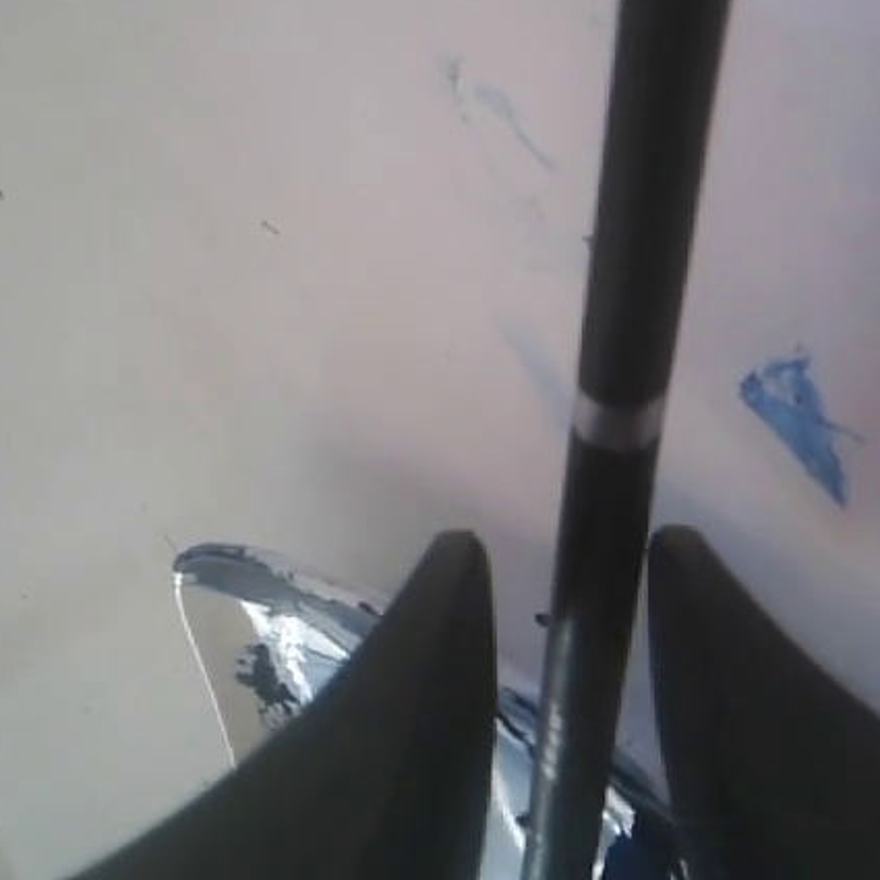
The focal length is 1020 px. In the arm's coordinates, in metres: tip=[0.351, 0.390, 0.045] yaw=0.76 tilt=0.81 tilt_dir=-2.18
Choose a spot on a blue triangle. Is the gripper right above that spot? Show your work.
Blue triangle: at (796, 421)
Going straight down, the gripper lands at: (751, 489)
Offset right in the picture ≈ 0.005 m
Offset up in the picture ≈ 0.014 m
Picture right, in the arm's axes = (cos(yaw), sin(yaw)) = (cos(0.76), sin(0.76)) = (0.725, 0.689)
Picture up, in the arm's axes = (-sin(yaw), cos(yaw)) = (-0.689, 0.725)
Move = offset right × picture right + offset up × picture up = 0.005 × (0.725, 0.689) + 0.014 × (-0.689, 0.725) = (-0.006, 0.014) m
Target = tip + move = (0.351, 0.390) + (-0.006, 0.014) = (0.345, 0.404) m
Length of the move = √((-0.006)² + 0.014²) = 0.015 m
Lined up (within 0.02 m)? 0.015 < 0.02, so yes
